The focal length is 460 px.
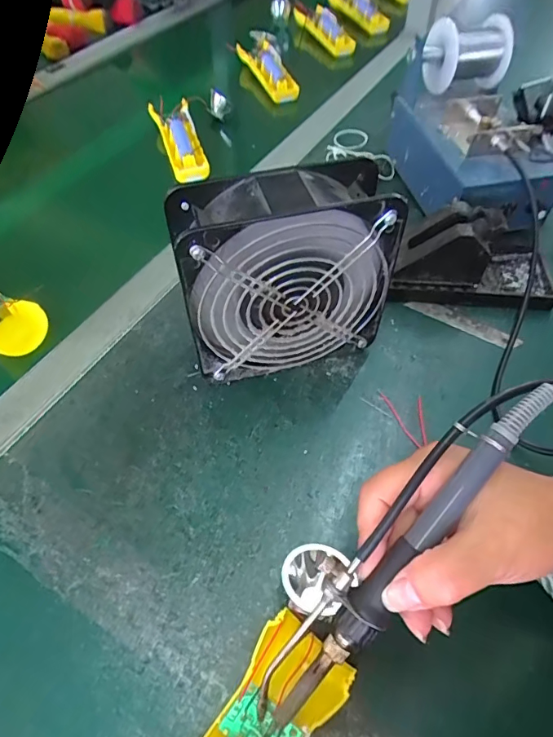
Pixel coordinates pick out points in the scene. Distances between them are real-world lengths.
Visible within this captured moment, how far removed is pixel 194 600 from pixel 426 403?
0.223m

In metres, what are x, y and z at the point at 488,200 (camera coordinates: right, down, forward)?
(0.207, -0.163, 0.449)

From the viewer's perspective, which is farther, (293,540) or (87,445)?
(87,445)

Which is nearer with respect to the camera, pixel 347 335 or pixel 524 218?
pixel 347 335

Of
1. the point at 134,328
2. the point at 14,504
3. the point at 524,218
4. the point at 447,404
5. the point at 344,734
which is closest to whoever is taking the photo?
the point at 344,734

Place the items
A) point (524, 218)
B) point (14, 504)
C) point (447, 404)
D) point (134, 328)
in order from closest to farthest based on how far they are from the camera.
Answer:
point (14, 504) → point (447, 404) → point (134, 328) → point (524, 218)

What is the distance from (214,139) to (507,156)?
0.408 meters

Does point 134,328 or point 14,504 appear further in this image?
point 134,328

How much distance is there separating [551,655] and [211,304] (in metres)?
0.287

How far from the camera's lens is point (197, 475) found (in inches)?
13.06

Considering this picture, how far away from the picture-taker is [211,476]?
0.331 metres

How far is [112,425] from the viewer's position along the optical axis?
35.5cm

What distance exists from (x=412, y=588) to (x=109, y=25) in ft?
3.493

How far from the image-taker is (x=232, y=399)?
0.369 metres

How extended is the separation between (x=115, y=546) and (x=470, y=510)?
221 millimetres

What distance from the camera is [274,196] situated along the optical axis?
279mm

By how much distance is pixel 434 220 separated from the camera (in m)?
0.416

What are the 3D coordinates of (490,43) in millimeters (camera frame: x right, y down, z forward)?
(232, -352, 498)

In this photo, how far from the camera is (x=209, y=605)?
283 millimetres

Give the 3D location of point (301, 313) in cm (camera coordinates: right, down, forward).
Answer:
(1.8, -4.0, 33.3)

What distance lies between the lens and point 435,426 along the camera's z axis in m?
0.359

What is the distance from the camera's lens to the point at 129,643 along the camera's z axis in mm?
270

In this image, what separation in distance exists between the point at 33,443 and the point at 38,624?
0.124m
